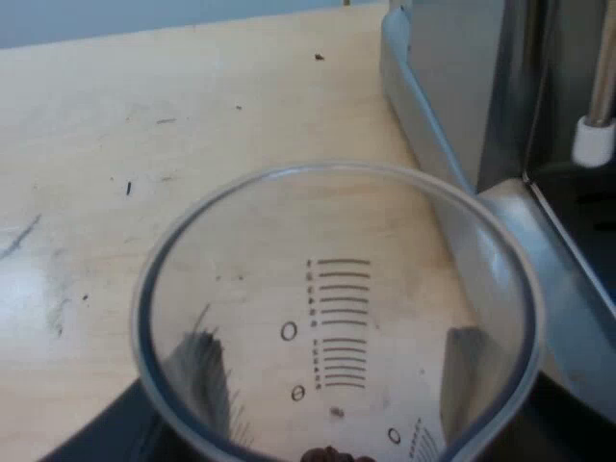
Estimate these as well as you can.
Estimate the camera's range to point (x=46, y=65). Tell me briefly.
About 45.3 centimeters.

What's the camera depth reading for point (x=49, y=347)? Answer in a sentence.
It's 26.8 centimeters away.

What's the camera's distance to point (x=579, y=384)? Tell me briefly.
Close to 18.2 centimeters.

